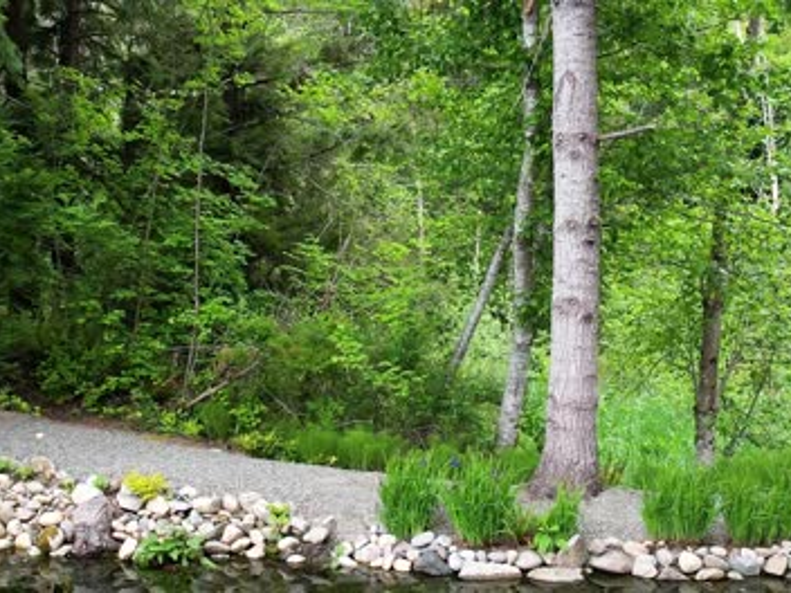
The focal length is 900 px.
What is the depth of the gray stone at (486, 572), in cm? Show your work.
Endpoints: (458, 571), (521, 571)
Real span ≈ 35.5 cm
Apparent span = 521 - 458 = 63 px
Depth = focal length * real span / apparent span = 900 * 35.5 / 63 = 507.1 cm
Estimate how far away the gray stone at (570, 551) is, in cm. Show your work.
Endpoints: (553, 559), (587, 559)
Real span ≈ 19.3 cm
Apparent span = 587 - 553 = 34 px
Depth = focal length * real span / apparent span = 900 * 19.3 / 34 = 510.9 cm
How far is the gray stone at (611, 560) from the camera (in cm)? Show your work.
Endpoints: (589, 558), (632, 564)
Real span ≈ 24.9 cm
Apparent span = sqrt((632 - 589)^2 + (564 - 558)^2) = 43 px
Depth = focal length * real span / apparent span = 900 * 24.9 / 43 = 521.2 cm
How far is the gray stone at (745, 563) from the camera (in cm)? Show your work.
Endpoints: (727, 561), (763, 561)
Real span ≈ 21.2 cm
Apparent span = 763 - 727 = 36 px
Depth = focal length * real span / apparent span = 900 * 21.2 / 36 = 530.0 cm
